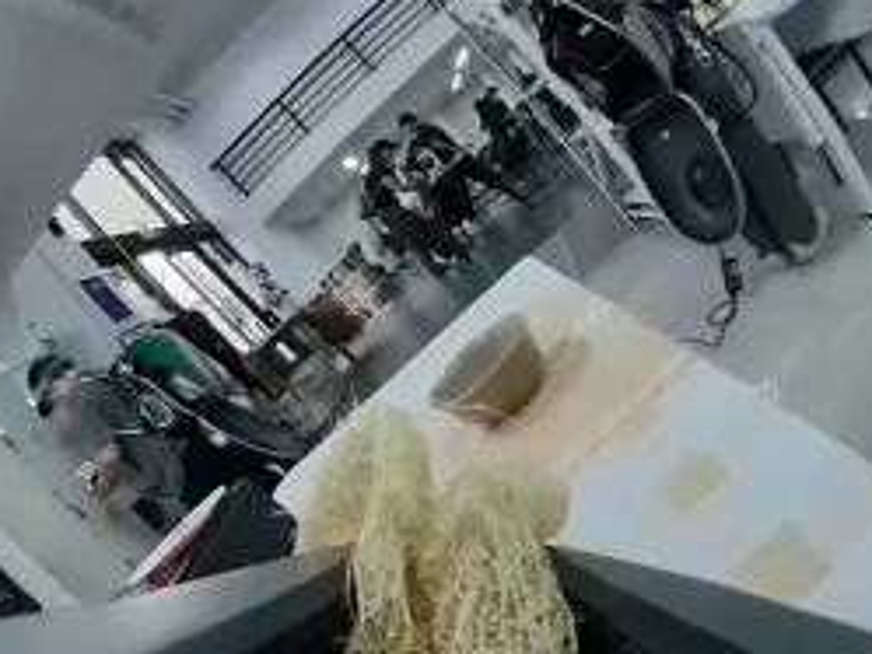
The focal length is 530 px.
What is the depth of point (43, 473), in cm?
192.7
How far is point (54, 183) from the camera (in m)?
2.734
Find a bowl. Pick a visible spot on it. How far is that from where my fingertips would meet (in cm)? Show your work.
Where the fingertips would meet: at (436, 543), depth ≈ 10.7 cm
Bowl: at (492, 375), depth ≈ 40.7 cm
Forward = object depth − fingertip depth = 40.7 − 10.7 = 30.0 cm
Right of the fingertips ≈ 2.4 cm
Down from the fingertips ≈ 1.0 cm
Distance = √(forward² + right² + down²) = √(30.0² + 2.4² + 1.0²) = 30.1 cm
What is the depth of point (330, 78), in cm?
434.5
